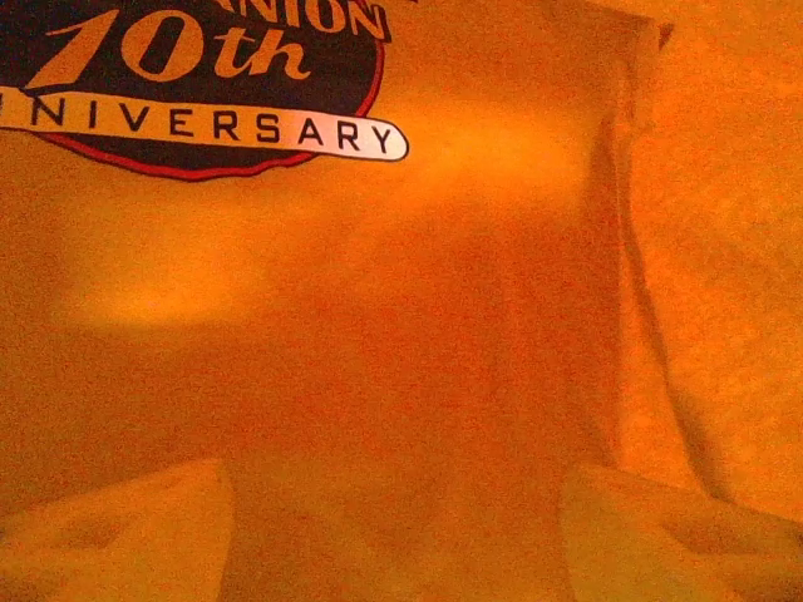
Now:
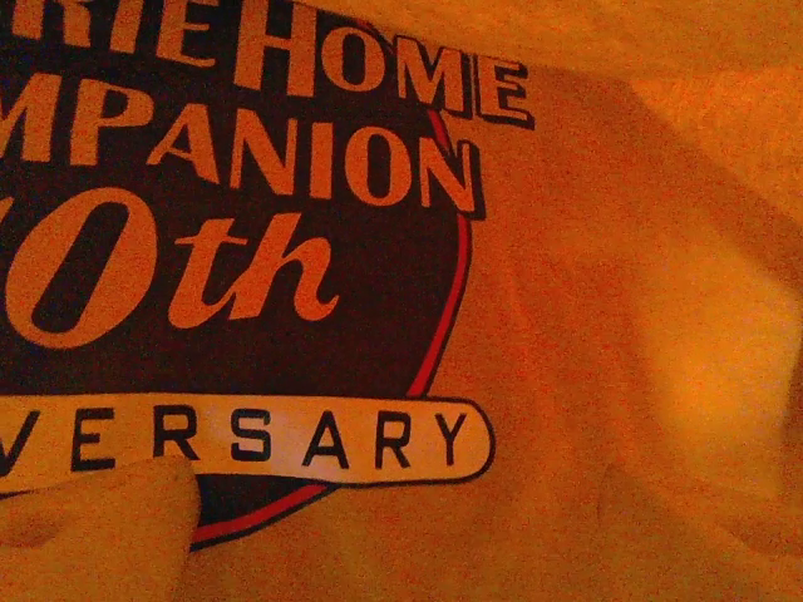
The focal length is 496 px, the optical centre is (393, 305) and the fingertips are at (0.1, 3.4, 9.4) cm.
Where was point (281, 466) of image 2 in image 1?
[286, 143]
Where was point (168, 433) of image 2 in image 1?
[221, 125]
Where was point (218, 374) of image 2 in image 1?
[246, 98]
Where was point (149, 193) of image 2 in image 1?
[195, 14]
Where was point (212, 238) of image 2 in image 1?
[235, 37]
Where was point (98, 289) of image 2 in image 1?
[173, 55]
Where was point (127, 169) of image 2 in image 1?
[180, 2]
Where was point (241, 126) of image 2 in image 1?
out of view
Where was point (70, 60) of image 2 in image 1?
out of view
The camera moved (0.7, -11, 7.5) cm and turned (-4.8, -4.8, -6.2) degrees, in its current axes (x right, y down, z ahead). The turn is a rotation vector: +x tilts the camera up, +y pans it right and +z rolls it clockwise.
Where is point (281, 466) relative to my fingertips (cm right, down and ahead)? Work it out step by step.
Same point in image 1: (286, 143)
Lens distortion: small
Corrected for the turn = (286, 143) rotated by (4.8, 4.8, 6.2) degrees = (347, 89)
Parallax in y = 89 - 466 = -377 px
Pixels from centre = 89 - 305 = -216 px
Depth = (focal length × move down - pixels from centre × move ahead) / parallax = (496 × (-11) - (-216) × 7.5) / (-377) = (-5456 - (-1620)) / (-377) = -3836 / (-377) = 10.2 cm
Right of the camera = (x - centre x) × depth / focal length = (281 - 393) × 10.2 / 496 = -2.3 cm
Down from the camera = (y - centre y) × depth / focal length = (466 - 305) × 10.2 / 496 = 3.3 cm
From the fingertips = (right, down, depth) - fingertips = (-2.3, 3.3, 10.2) - (0.1, 3.4, 9.4) = (-2.4, -0.1, 0.8) cm
Between the fingers? maybe
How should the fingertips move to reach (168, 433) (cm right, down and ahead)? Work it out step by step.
Same point in image 1: (221, 125)
Lens distortion: small
Corrected for the turn = (221, 125) rotated by (4.8, 4.8, 6.2) degrees = (284, 66)
Parallax in y = 66 - 433 = -367 px
Pixels from centre = 66 - 305 = -239 px
Depth = (focal length × move down - pixels from centre × move ahead) / parallax = (496 × (-11) - (-239) × 7.5) / (-367) = (-5456 - (-1792.5)) / (-367) = -3663.5 / (-367) = 10.0 cm
Right of the camera = (x - centre x) × depth / focal length = (168 - 393) × 10.0 / 496 = -4.5 cm
Down from the camera = (y - centre y) × depth / focal length = (433 - 305) × 10.0 / 496 = 2.6 cm
From the fingertips = (right, down, depth) - fingertips = (-4.5, 2.6, 10.0) - (0.1, 3.4, 9.4) = (-4.6, -0.8, 0.6) cm
Between the fingers? maybe
